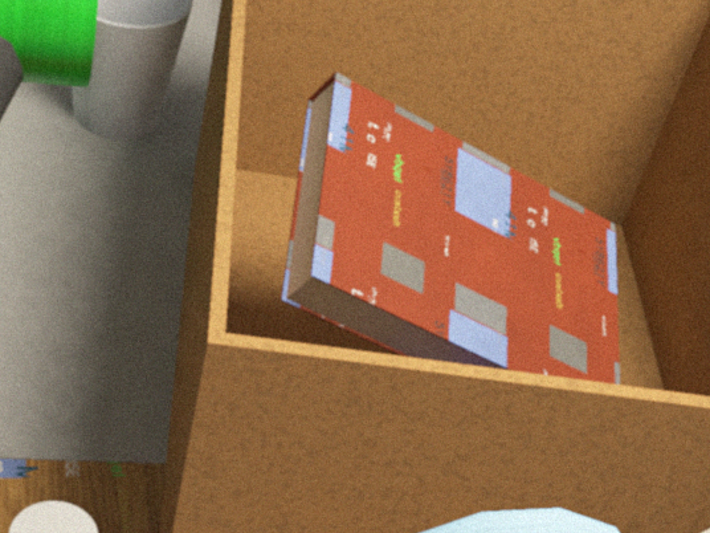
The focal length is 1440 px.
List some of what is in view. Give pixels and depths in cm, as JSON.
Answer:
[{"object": "book", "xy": [445, 247], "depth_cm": 69.5}, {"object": "cup", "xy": [133, 51], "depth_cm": 90.4}]

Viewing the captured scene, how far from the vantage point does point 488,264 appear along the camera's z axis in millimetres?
708

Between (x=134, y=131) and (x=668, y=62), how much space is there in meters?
0.348

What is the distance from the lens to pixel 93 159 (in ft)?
3.077

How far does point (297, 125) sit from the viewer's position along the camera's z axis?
934mm

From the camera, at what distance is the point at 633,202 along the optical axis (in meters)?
0.976

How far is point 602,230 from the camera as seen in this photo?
30.56 inches

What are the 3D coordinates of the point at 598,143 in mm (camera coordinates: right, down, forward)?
(159, -80, 950)

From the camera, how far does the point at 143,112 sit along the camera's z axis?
94.9cm

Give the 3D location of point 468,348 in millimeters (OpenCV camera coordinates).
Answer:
(53, 38, 671)

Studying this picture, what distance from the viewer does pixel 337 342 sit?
84.9 cm

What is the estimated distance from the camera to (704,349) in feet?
2.704
